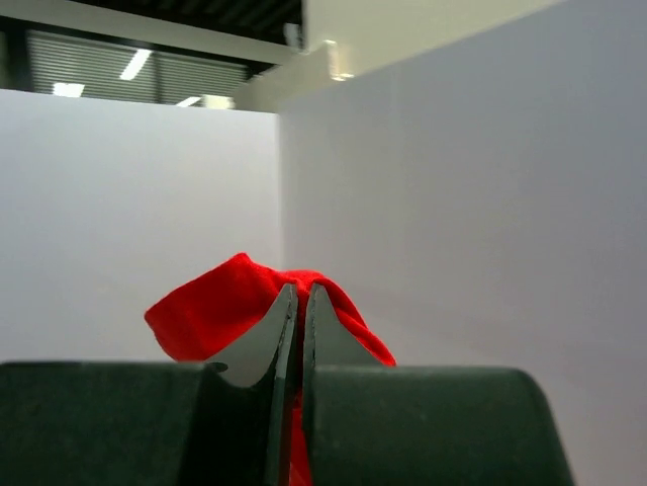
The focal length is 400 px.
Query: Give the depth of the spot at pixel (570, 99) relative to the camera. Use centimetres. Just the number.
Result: 44.2
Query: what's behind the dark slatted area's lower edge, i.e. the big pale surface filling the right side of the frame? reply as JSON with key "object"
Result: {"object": "white wall or partition panel"}
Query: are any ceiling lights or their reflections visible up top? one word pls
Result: Yes
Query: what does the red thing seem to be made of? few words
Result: soft fabric
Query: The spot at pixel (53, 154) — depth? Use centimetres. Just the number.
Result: 71.8
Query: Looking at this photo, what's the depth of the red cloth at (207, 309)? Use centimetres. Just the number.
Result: 15.2
